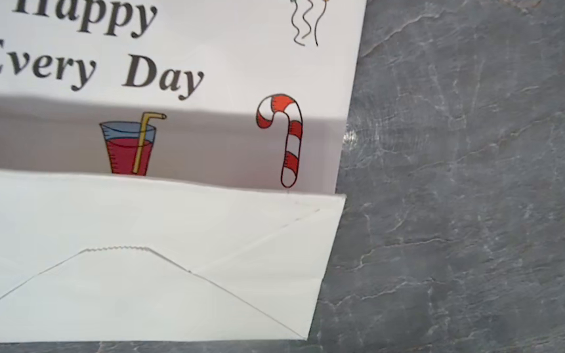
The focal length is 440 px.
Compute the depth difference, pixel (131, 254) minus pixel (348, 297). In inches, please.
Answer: -1.6 inches
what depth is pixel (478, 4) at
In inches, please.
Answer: 7.5 inches
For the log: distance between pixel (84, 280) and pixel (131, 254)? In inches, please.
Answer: 1.3 inches
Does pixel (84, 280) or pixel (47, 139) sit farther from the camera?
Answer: pixel (84, 280)
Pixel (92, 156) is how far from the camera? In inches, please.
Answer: 8.7 inches
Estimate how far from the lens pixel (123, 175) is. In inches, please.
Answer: 8.3 inches
